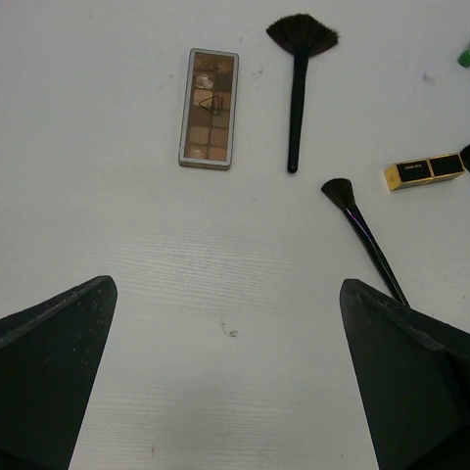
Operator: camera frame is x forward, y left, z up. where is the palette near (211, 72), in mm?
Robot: (395, 30, 175)
